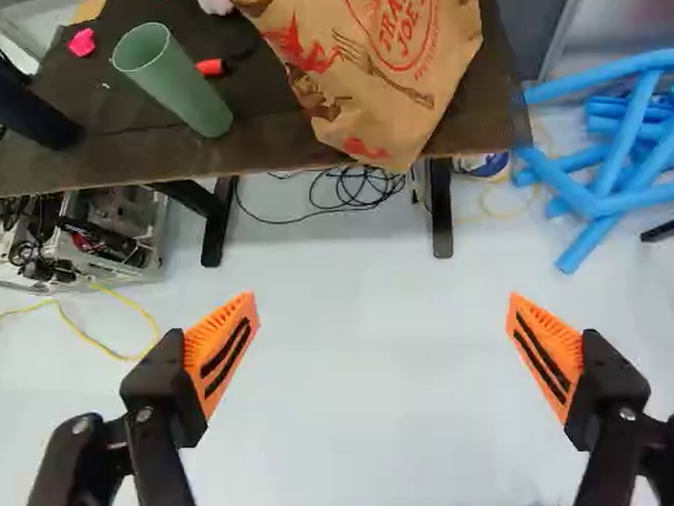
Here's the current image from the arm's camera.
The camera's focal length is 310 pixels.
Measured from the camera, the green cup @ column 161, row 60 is 0.412 m away.
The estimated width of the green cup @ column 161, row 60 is 0.077 m.
